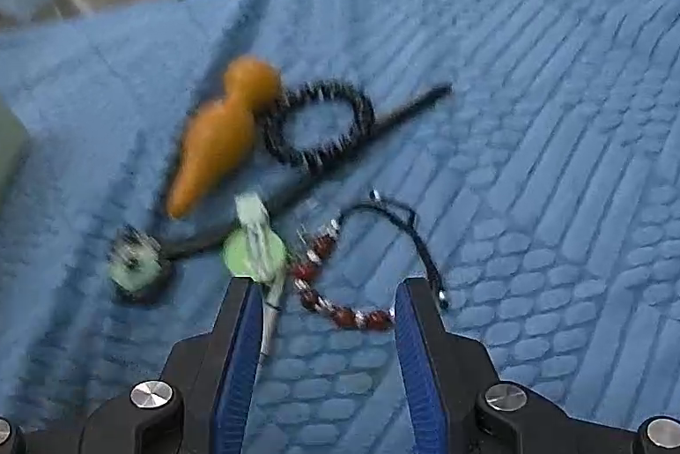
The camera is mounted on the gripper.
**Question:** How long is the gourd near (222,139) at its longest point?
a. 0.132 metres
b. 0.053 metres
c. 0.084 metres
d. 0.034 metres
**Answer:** c

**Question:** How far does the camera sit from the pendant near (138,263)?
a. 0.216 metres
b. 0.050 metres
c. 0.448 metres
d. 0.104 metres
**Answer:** a

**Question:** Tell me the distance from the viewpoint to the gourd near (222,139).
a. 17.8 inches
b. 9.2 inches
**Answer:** b

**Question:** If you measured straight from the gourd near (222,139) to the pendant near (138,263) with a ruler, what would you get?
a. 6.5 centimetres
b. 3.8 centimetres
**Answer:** a

